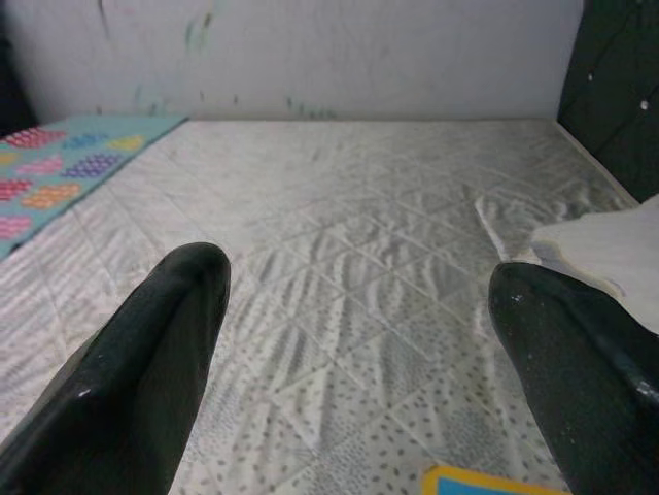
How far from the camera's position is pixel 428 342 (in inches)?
22.53

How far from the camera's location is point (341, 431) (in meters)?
0.47

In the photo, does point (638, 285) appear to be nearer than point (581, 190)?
Yes

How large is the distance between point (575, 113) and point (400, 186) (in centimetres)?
56.8

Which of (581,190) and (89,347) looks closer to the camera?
(89,347)

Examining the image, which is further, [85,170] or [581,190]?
[85,170]

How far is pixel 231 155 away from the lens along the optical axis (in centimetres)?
114.9

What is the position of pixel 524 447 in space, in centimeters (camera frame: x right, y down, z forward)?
(20.9, 21.6, 45.2)

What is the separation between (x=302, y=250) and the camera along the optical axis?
76.2cm

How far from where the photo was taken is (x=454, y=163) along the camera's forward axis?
3.406 feet

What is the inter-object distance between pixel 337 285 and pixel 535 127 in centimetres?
89.5

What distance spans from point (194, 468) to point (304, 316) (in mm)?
247

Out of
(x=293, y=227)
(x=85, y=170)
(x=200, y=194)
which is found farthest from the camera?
(x=85, y=170)

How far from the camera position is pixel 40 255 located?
31.37 inches

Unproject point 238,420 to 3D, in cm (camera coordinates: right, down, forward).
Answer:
(-10.9, 20.0, 48.5)

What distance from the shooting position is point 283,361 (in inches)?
21.77

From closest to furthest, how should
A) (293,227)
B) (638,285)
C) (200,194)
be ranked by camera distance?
(638,285), (293,227), (200,194)

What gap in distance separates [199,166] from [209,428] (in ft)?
2.54

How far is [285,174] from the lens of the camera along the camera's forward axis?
3.366ft

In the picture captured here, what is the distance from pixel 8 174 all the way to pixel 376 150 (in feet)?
3.23

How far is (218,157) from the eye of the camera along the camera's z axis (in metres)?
1.14

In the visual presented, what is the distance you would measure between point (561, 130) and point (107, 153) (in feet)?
4.27

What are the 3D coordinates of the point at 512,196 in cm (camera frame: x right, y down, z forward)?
(38.6, -11.1, 89.3)
